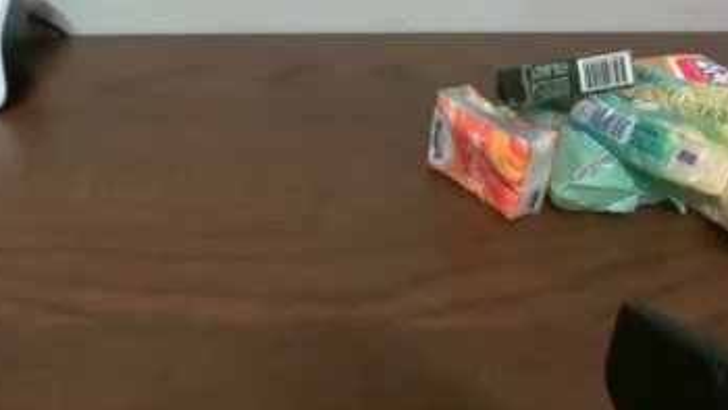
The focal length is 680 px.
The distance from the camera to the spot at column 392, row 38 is 61 cm.
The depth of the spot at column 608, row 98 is 41 cm.
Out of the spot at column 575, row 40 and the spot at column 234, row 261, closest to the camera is the spot at column 234, row 261.
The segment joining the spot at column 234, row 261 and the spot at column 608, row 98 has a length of 23 cm.
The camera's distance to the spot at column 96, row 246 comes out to 35 cm.
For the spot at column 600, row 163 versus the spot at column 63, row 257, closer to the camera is the spot at column 63, row 257.
